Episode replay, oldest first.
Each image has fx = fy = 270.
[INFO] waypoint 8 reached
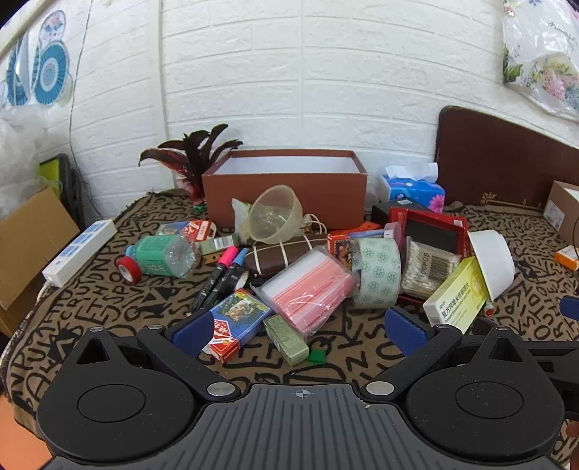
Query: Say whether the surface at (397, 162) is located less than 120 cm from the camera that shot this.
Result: Yes
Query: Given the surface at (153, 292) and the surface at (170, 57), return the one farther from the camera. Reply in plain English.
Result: Comparing how far the surface at (153, 292) and the surface at (170, 57) are from the camera, the farther is the surface at (170, 57).
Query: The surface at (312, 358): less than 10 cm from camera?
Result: No
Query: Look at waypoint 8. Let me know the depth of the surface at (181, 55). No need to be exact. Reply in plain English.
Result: The depth of the surface at (181, 55) is 46 cm.
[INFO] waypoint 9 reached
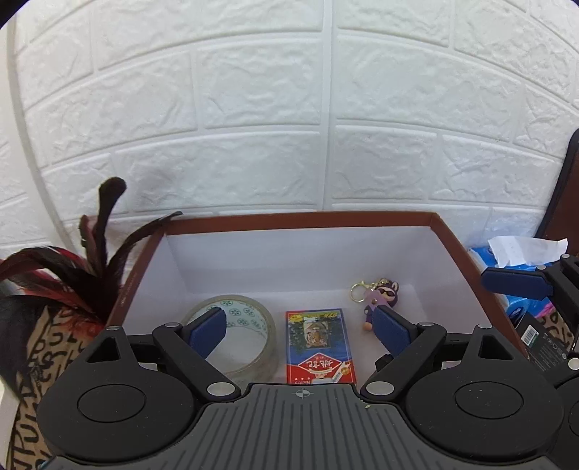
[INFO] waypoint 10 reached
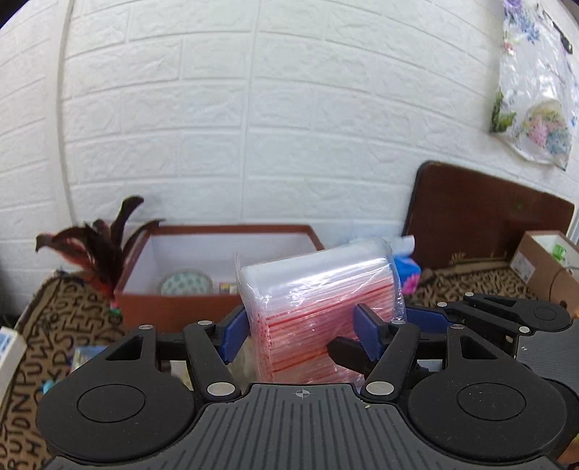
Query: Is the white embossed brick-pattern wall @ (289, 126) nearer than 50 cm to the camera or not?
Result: Yes
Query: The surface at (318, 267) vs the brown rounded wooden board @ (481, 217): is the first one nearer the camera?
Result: Yes
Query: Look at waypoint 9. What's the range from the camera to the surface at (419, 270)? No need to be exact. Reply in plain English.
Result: Measured from the camera, the surface at (419, 270) is 29 cm away.
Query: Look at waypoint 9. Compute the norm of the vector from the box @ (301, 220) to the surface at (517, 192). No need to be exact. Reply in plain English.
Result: The direct distance between the box @ (301, 220) and the surface at (517, 192) works out to 26 cm.
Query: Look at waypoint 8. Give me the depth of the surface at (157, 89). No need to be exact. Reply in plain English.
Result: The depth of the surface at (157, 89) is 49 cm.
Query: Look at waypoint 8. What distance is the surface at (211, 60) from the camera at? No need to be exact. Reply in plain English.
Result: The distance from the camera to the surface at (211, 60) is 47 cm.
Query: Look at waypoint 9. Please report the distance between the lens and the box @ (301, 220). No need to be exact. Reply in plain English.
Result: The box @ (301, 220) is at a depth of 26 cm.
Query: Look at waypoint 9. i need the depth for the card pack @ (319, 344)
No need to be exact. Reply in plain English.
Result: Seen from the camera, the card pack @ (319, 344) lies at a depth of 24 cm.
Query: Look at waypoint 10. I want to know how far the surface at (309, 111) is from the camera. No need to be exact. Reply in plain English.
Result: Seen from the camera, the surface at (309, 111) lies at a depth of 38 cm.
